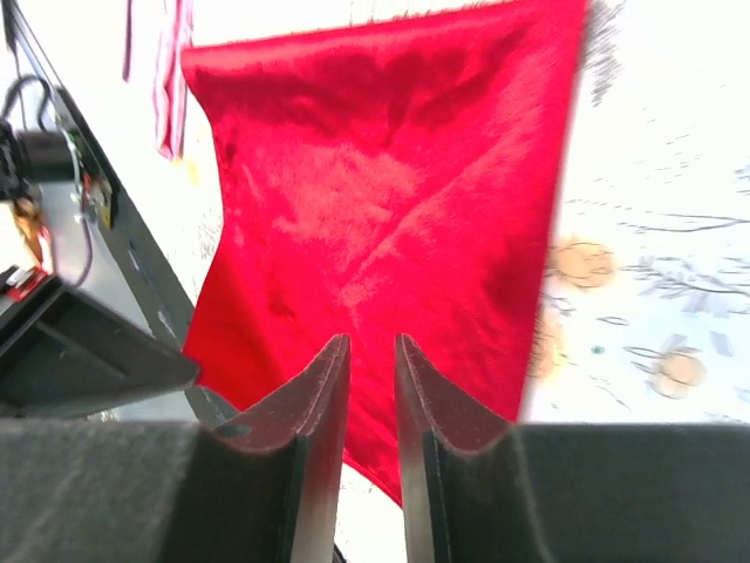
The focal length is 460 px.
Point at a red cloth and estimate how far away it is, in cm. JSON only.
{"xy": [389, 151], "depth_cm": 20.6}
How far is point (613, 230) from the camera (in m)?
0.150
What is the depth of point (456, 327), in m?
0.203
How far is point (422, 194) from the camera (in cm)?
19.9
